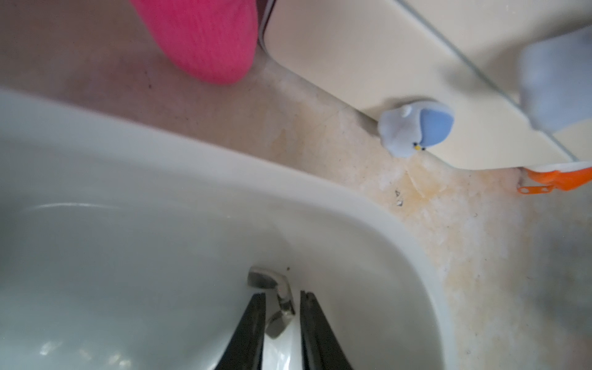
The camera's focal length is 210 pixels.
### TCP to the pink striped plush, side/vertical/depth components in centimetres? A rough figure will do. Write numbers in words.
Left: three centimetres, then up: ten centimetres, then forward: one centimetre.

